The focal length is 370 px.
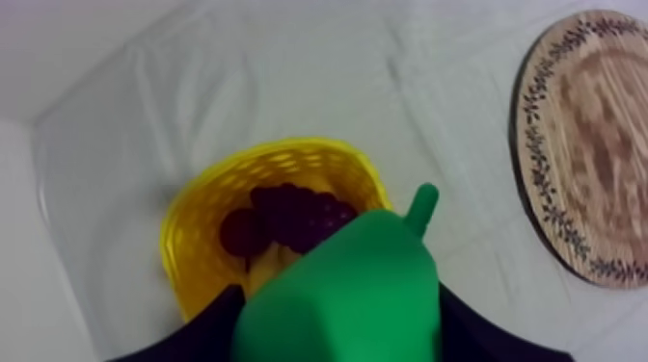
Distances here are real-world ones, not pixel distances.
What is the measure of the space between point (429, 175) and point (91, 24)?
431 millimetres

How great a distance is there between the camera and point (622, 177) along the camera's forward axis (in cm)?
32.5

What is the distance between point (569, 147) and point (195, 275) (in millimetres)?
398

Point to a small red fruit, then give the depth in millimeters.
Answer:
(239, 233), 349 millimeters

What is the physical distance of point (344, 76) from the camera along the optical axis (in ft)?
1.24

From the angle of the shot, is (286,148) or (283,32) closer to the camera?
(286,148)

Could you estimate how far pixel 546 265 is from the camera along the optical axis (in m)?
0.34

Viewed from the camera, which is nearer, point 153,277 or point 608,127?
point 608,127

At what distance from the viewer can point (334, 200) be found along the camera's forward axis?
1.123 feet

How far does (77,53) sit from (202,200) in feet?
0.97

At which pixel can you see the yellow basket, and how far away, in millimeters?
[183, 226], 303 millimeters

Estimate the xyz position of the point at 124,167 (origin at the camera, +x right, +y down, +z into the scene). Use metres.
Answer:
(-0.250, -0.022, 0.422)

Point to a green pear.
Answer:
[337, 283]

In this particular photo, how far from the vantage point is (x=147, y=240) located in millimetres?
415

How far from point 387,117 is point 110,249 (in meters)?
0.38

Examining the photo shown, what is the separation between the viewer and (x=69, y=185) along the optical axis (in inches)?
17.22

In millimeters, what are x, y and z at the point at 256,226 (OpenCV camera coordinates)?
(-64, 41, 352)

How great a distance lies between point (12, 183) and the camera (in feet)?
1.28

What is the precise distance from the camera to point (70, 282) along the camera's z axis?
42.9 centimetres

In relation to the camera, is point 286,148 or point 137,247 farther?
point 137,247
